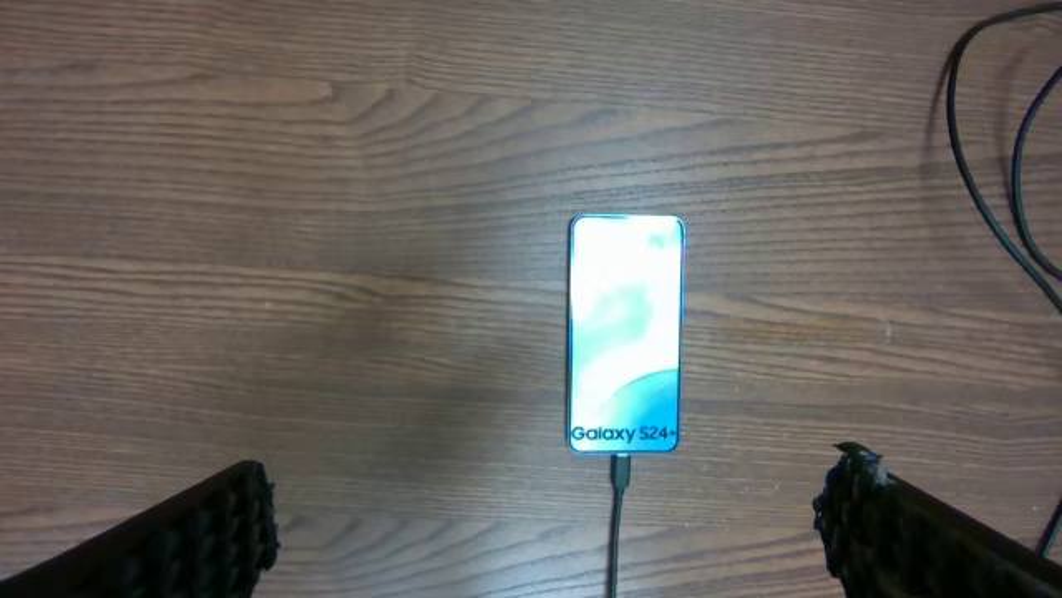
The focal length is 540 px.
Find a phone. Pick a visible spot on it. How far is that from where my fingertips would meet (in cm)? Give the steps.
Where the fingertips would meet: pixel (526, 491), depth: about 9.5 cm
Phone: pixel (628, 248), depth: about 35.5 cm
Forward = object depth - fingertip depth = 35.5 - 9.5 = 26.0 cm
Right of the fingertips: about 6.4 cm
Down from the fingertips: about -6.8 cm
Total distance = sqrt(forward^2 + right^2 + down^2) = sqrt(26.0^2 + 6.4^2 + (-6.8)^2) = 27.6 cm
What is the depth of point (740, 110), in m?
0.364
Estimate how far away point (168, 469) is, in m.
0.350
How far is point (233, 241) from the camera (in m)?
0.345
